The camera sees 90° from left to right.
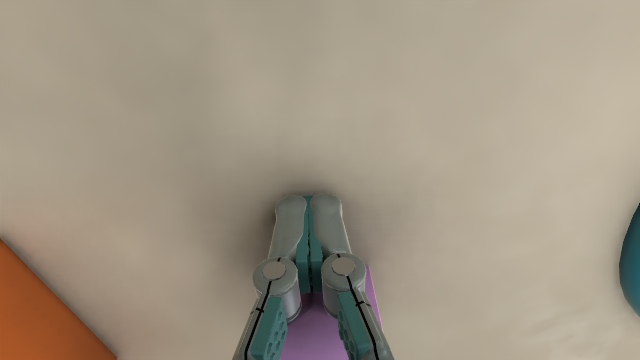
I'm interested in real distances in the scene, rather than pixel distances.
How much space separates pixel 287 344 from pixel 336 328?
0.019 m

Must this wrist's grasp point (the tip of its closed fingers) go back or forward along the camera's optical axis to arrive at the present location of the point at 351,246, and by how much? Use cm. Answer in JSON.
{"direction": "forward", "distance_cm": 2.1}

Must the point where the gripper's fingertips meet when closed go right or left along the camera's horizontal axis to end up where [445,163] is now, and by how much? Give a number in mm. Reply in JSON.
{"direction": "right", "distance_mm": 50}

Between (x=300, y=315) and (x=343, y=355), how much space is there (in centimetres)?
2.9

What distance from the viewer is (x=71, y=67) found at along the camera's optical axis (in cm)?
9.5

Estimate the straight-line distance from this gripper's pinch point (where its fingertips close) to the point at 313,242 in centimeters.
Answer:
1.7

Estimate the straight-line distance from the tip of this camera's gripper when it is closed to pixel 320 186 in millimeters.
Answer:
16

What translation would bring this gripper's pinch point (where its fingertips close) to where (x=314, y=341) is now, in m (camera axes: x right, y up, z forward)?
(0.002, -0.040, -0.004)

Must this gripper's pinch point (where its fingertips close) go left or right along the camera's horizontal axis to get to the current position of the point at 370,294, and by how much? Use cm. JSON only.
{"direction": "right", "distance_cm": 2.4}

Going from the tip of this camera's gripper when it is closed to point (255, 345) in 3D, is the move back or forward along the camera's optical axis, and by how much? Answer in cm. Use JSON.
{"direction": "back", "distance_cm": 4.4}

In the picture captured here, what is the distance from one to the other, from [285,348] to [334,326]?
21mm

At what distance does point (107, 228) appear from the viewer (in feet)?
0.423

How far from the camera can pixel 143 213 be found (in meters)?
0.126

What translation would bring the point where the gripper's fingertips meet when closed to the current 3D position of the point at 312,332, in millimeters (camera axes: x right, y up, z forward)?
(1, -35, -7)

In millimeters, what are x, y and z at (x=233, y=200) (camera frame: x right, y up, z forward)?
(-33, -8, 124)

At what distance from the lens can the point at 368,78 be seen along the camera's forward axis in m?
0.101

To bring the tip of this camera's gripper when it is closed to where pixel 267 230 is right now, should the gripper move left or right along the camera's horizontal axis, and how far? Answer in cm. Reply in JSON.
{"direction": "left", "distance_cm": 1.8}

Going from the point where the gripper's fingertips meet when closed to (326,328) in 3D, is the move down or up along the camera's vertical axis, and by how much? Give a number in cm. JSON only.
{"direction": "down", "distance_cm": 3.3}

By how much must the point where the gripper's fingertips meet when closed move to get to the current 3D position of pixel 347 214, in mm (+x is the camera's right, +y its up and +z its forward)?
(15, 4, 11)

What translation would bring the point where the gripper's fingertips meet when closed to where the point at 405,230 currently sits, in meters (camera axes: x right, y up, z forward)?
(0.040, -0.004, 0.017)
